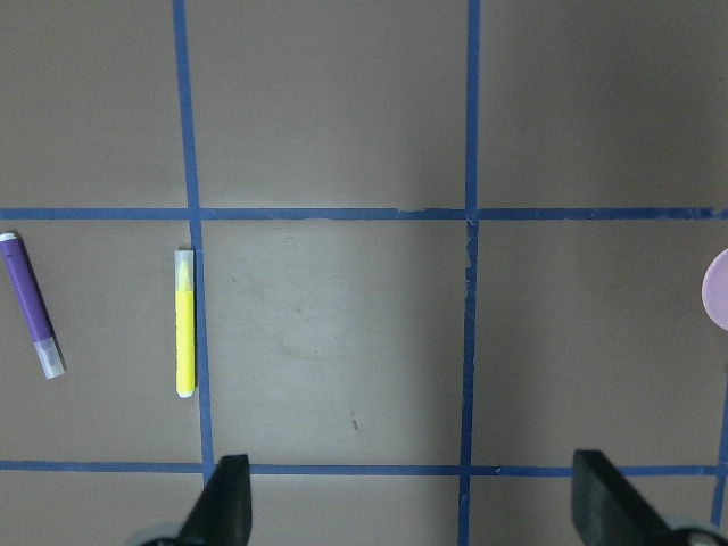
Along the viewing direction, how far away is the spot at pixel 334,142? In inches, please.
17.5 inches.
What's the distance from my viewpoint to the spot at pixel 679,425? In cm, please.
49.4 centimeters.
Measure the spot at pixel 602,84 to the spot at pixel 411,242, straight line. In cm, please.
20.1 centimeters.
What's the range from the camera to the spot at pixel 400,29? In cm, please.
42.3 centimeters.
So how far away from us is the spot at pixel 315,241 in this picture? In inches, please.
18.2 inches.
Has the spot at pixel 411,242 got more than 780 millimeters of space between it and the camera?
No.
